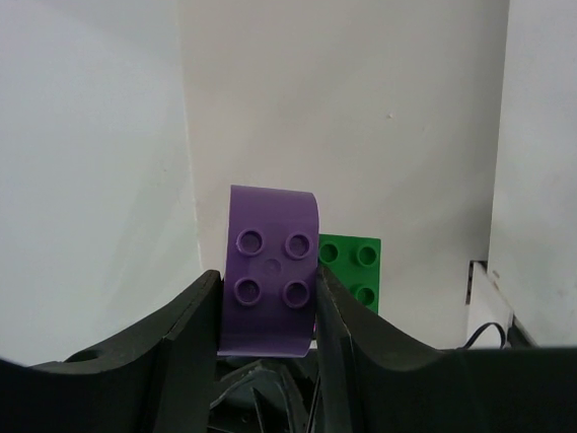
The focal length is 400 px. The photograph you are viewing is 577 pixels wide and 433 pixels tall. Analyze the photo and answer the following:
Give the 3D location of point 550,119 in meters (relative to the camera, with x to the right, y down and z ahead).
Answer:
(0.303, -0.113, 0.465)

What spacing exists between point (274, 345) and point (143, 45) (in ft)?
2.61

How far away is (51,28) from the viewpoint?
78.7 cm

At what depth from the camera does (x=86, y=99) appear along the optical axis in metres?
0.82

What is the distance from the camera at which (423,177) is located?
0.74 metres

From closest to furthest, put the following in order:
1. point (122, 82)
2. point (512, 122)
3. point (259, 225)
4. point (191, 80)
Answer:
1. point (259, 225)
2. point (512, 122)
3. point (191, 80)
4. point (122, 82)

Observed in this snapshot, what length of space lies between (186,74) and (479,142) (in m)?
0.54

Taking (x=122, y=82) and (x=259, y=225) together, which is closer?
(x=259, y=225)

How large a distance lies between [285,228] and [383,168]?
0.64m

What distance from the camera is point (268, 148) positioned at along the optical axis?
0.76m

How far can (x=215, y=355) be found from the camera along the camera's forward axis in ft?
0.40

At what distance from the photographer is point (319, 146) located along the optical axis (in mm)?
744

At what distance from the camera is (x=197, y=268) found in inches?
35.33

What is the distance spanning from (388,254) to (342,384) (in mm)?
738

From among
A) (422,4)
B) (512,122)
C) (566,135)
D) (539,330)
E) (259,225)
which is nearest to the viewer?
(259,225)

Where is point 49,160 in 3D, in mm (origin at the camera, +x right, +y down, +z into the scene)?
(-526, -123, 868)

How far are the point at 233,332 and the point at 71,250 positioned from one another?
94.4cm

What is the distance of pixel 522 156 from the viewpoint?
1.786ft

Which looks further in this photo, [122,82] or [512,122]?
[122,82]

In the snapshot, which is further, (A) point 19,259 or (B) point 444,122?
(A) point 19,259

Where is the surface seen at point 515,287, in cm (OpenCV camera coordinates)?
(32.4, 10.1, 57.0)

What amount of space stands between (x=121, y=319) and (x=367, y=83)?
776mm

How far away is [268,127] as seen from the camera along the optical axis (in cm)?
74.4
